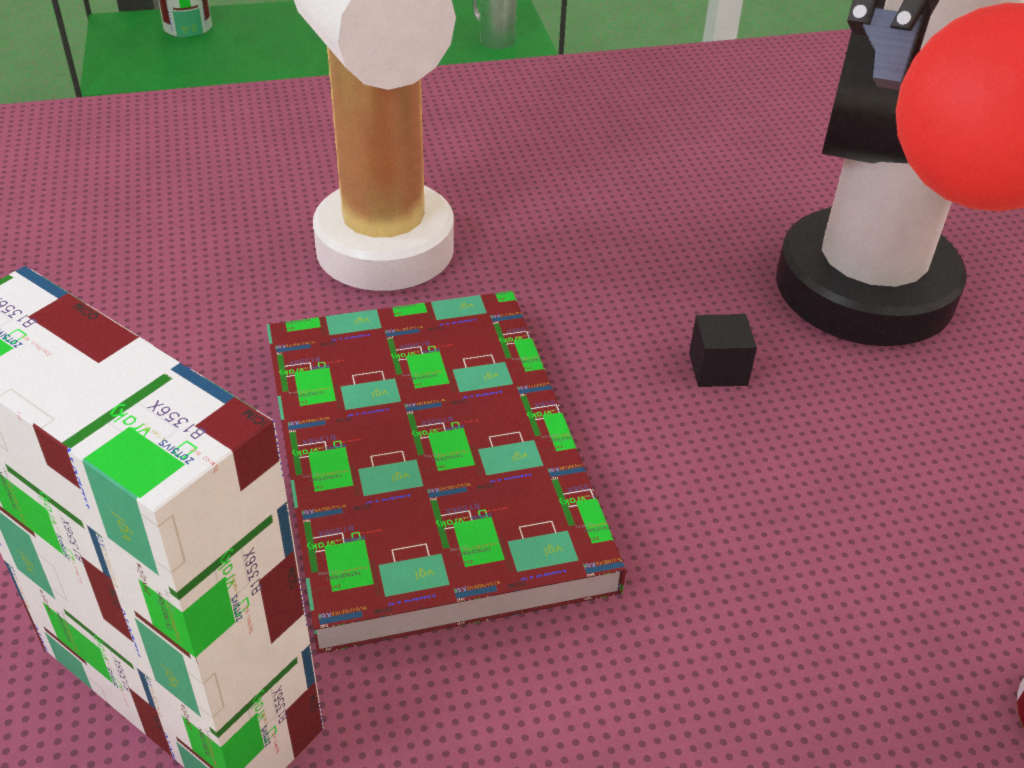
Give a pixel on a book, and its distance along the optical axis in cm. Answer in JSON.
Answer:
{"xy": [433, 472], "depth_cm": 67.3}

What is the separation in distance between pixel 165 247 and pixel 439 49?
276 millimetres

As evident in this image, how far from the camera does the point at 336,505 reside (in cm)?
65.2

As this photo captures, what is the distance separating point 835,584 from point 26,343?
0.44m

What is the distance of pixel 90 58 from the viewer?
6.685ft

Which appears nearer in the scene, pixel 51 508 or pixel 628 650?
pixel 51 508

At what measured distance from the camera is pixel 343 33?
0.69 meters

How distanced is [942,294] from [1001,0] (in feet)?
0.71

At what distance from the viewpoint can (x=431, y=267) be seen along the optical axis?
0.83 m

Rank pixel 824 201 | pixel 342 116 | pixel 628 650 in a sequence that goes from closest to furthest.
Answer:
pixel 628 650 < pixel 342 116 < pixel 824 201

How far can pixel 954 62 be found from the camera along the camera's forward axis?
1.168ft

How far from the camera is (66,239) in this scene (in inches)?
34.04

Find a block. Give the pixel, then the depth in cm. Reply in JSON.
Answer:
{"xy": [722, 350], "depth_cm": 74.4}

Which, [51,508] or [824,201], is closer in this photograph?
[51,508]

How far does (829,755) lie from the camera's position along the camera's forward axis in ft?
1.88

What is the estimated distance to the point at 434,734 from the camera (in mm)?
574

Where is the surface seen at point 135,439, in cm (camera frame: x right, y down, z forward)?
(-13.6, 2.0, 41.4)

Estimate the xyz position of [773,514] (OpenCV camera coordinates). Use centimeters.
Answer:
(15.7, 7.8, 68.6)

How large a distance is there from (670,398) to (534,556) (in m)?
0.18
